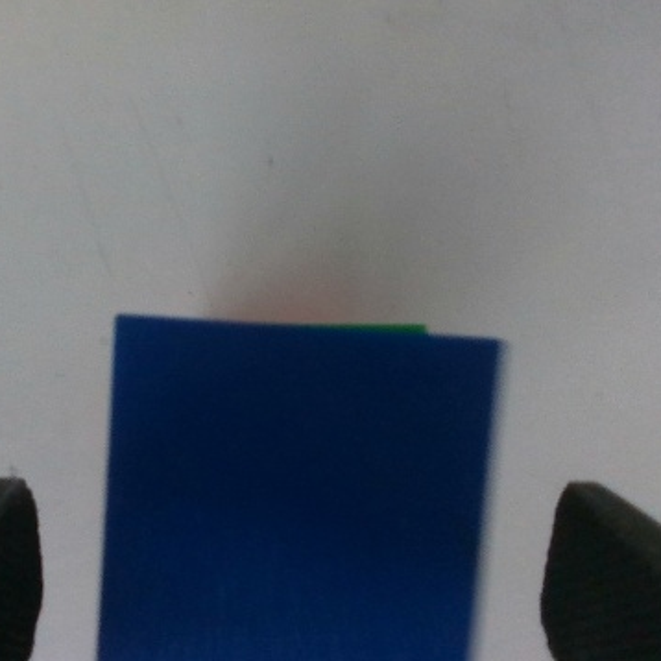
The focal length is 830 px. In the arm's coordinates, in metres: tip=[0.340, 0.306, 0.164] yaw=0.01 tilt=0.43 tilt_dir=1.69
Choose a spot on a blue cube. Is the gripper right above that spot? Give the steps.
Blue cube: pixel (296, 486)
Spot straight below the gripper: (287, 510)
Error right in the image: about 0.001 m
Error up in the image: about 0.004 m
Image right, in the arm's axes = (cos(yaw), sin(yaw)) = (cos(0.01), sin(0.01)) = (1.000, 0.010)
Image up, in the arm's axes = (-sin(yaw), cos(yaw)) = (-0.010, 1.000)
Move = error right * image right + error up * image up = 0.001 * (1.000, 0.010) + 0.004 * (-0.010, 1.000) = (0.001, 0.004) m
Goal = tip + move = (0.340, 0.306) + (0.001, 0.004) = (0.341, 0.310) m
Distance to move = sqrt(0.001^2 + 0.004^2) = 0.004 m
Lined up (within 0.02 m)? 0.004 < 0.02, so yes
